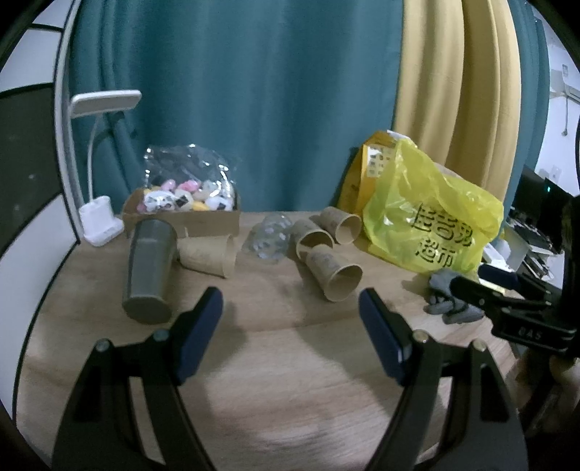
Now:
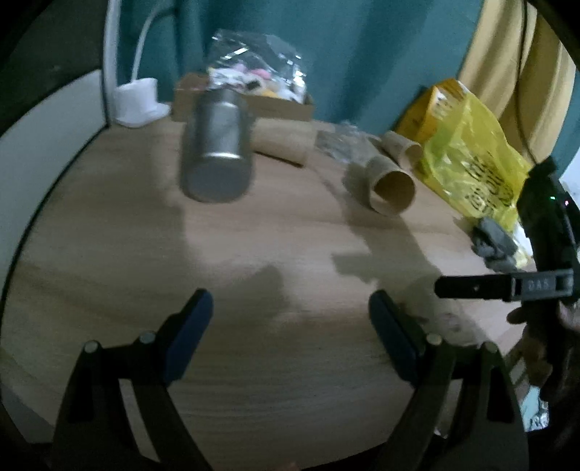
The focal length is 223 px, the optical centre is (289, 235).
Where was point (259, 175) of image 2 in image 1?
[190, 293]
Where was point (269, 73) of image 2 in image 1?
[196, 184]
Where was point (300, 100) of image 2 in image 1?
[229, 204]
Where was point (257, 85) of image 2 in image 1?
[185, 201]
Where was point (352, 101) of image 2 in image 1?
[288, 184]
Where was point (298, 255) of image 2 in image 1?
[213, 365]
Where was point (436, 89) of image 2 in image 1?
[366, 147]
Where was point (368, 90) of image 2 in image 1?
[299, 170]
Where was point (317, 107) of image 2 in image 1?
[256, 198]
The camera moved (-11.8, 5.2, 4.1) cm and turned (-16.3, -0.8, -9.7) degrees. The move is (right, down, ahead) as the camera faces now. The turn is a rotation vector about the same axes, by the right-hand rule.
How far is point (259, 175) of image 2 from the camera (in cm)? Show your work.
Same point in image 1: (190, 293)
Lens distortion: too large to triangulate
Estimated depth ≈ 28.5 cm
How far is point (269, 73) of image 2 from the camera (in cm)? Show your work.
Same point in image 1: (196, 184)
Lens distortion: too large to triangulate
Estimated depth ≈ 34.1 cm
